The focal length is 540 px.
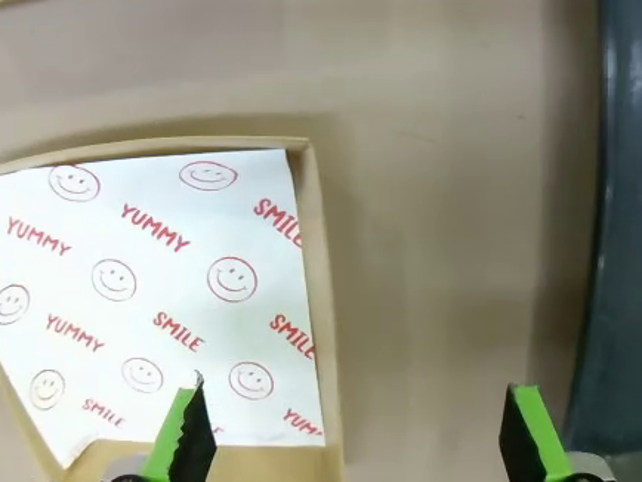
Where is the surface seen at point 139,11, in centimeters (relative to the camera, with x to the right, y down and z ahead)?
(-6.0, -7.5, 15.8)

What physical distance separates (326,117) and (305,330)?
0.252 feet

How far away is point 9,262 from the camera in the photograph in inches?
6.58

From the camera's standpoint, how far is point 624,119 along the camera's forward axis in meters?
0.150

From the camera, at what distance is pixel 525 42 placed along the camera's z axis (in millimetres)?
152

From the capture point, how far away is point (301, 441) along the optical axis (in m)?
0.213

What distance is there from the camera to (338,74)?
162mm

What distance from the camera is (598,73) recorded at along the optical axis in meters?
0.153

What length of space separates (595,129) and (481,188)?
4.5 centimetres

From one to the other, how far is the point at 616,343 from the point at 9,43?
0.827ft

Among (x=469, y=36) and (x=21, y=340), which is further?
(x=21, y=340)

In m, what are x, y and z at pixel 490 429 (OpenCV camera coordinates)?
(0.070, 0.078, 0.205)

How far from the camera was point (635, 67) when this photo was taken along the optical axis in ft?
0.473

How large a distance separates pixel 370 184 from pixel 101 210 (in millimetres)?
90

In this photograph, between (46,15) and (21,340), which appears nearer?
(46,15)

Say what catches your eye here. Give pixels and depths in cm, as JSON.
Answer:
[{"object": "paper-lined box", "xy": [329, 374], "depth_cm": 20.1}]

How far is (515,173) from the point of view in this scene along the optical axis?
0.550 ft
